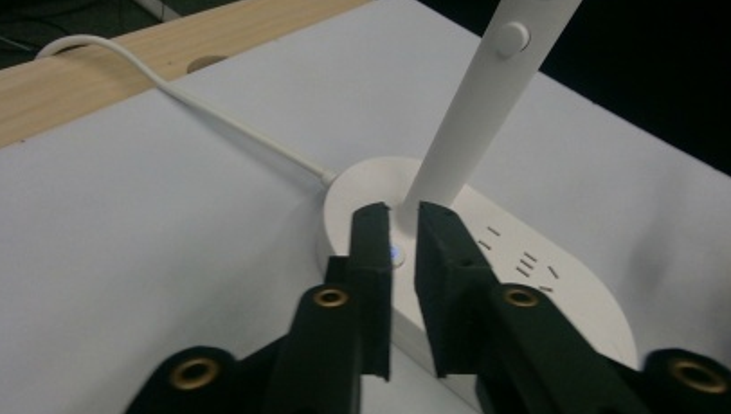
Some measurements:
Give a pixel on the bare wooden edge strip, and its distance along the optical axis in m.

[162, 56], 0.333m

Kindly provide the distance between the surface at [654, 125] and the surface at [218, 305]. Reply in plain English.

The estimated distance from the surface at [218, 305] to the surface at [654, 125] is 0.547m.

